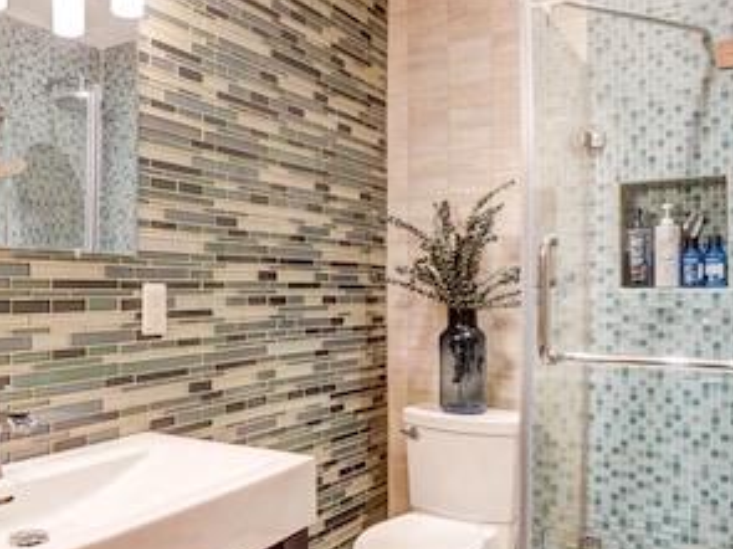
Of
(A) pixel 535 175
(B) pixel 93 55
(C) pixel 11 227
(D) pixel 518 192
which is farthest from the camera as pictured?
(D) pixel 518 192

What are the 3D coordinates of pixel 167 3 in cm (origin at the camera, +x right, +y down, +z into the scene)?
(-53, -71, 180)

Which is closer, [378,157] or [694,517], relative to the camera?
[694,517]

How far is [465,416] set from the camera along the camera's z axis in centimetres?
244

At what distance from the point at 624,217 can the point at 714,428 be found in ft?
2.33

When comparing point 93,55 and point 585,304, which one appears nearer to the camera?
point 93,55

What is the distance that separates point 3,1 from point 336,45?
4.60 ft

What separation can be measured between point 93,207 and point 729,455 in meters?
1.97

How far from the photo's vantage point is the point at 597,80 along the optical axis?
2.47 m

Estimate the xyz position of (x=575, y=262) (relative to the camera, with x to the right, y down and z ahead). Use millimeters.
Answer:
(647, -32, 2391)

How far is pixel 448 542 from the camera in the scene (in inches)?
84.6

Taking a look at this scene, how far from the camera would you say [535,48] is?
2.19 meters

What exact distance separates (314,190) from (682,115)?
3.79ft

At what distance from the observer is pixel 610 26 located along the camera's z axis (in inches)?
94.9

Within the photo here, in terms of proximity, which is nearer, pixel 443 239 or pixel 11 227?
pixel 11 227

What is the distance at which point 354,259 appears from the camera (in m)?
2.64

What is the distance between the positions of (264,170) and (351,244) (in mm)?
573

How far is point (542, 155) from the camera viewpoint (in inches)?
87.3

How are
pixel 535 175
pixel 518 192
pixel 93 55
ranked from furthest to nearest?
pixel 518 192 > pixel 535 175 > pixel 93 55

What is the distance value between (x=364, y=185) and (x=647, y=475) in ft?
4.58

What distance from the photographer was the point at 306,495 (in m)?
1.40

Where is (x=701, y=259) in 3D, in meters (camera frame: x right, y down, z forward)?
(0.99, -0.04, 2.33)

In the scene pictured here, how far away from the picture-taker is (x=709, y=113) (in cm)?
231
